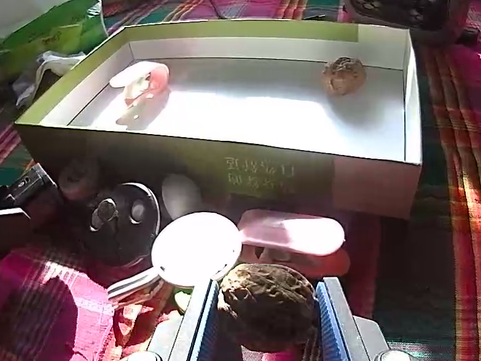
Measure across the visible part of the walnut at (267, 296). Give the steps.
Actual span ≈ 2.7 cm
Endpoints: (267, 264), (267, 352)
Apparent span = 352 − 264 = 88 px
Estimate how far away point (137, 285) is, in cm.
15.0
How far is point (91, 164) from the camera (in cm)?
19.8
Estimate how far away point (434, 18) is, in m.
0.268
